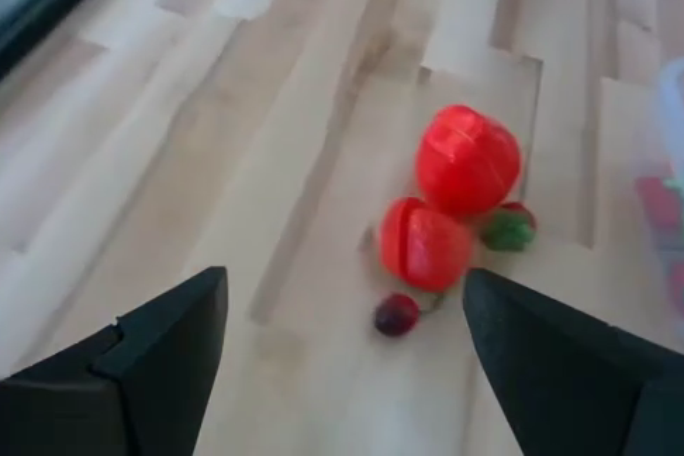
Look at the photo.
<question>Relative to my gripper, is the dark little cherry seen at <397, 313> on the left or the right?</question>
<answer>right</answer>
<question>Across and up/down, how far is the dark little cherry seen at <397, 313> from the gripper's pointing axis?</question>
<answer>Move the gripper 1.4 inches right and 3.0 inches down.</answer>
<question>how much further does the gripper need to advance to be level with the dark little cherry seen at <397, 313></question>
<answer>About 4.2 inches, forward only.</answer>
